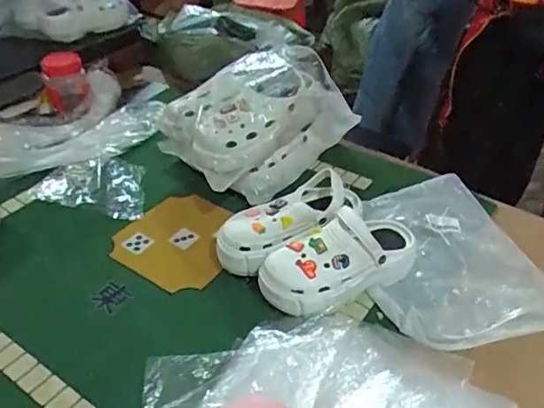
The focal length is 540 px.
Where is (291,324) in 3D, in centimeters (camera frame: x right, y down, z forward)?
(2.7, 16.5, 73.6)

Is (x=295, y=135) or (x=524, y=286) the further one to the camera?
(x=295, y=135)

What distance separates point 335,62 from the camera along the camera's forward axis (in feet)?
7.57

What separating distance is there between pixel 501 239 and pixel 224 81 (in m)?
0.58

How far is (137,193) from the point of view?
0.98m

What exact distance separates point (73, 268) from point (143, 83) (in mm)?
641

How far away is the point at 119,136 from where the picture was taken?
1.11 metres

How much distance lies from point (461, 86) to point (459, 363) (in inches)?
42.38

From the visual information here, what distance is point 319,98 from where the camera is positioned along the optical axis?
1019 mm

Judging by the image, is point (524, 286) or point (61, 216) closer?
point (524, 286)

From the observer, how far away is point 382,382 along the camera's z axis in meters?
0.66

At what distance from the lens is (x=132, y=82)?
4.598 ft

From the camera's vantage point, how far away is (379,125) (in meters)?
2.41

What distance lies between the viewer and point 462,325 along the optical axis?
2.517ft

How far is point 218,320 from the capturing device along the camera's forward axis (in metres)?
0.87

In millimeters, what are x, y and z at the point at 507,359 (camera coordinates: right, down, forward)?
(321, 213, 733)

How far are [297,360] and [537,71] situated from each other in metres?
1.25

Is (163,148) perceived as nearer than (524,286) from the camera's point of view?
No

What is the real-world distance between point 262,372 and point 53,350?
385 mm

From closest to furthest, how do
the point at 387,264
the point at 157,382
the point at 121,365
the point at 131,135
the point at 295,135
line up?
the point at 157,382 → the point at 387,264 → the point at 121,365 → the point at 295,135 → the point at 131,135

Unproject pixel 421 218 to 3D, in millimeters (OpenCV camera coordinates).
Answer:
(256, 25, 917)

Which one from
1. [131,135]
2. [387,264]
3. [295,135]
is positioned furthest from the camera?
[131,135]

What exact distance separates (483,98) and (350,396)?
1.21 meters
